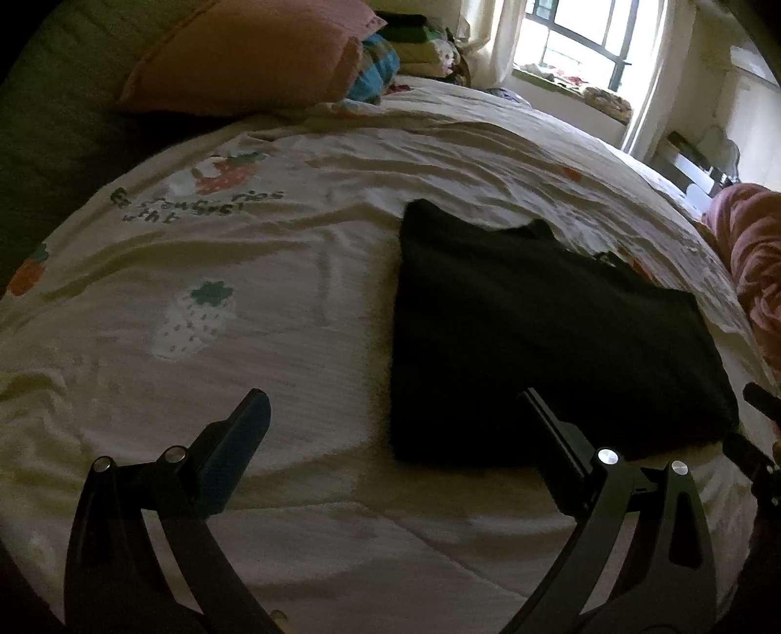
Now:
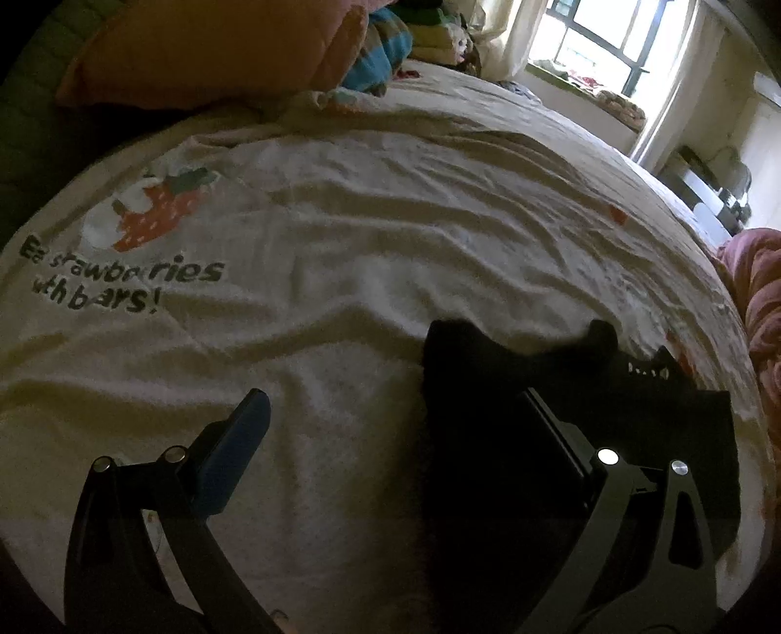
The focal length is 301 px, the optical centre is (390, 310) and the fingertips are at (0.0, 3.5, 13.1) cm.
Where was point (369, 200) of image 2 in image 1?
[371, 162]
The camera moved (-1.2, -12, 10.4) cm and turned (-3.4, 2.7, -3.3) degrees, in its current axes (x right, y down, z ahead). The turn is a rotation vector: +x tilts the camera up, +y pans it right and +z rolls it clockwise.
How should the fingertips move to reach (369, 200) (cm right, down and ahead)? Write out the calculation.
Same point in image 1: (371, 162)
Lens distortion: too large to triangulate
Estimated depth ≈ 23.6 cm
Right of the camera ≈ -1.7 cm
Down from the camera ≈ -9.1 cm
Offset = (right, down, depth) - fingertips = (-1.7, -9.1, 23.6) - (0.0, 3.5, 13.1) = (-1.7, -12.6, 10.5) cm
If I closed now, would that point be between the fingertips? no
